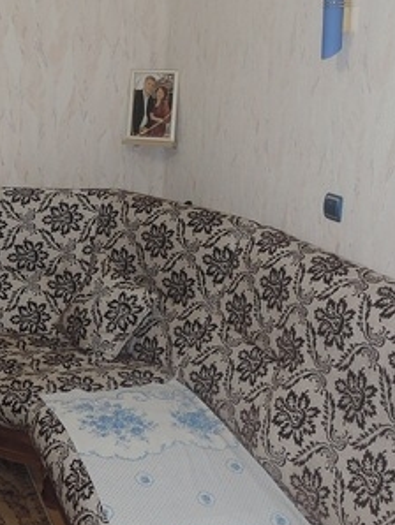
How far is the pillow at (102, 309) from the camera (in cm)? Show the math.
Edges: (135, 280), (79, 349)
True span ~ 32.5 cm
Span in pixels = sqrt((135 - 79)**2 + (349 - 280)**2) = 89 px
Focal length ~ 730 px
Distance from the camera = focal length * true span / span in pixels = 730 * 32.5 / 89 = 266.6 cm
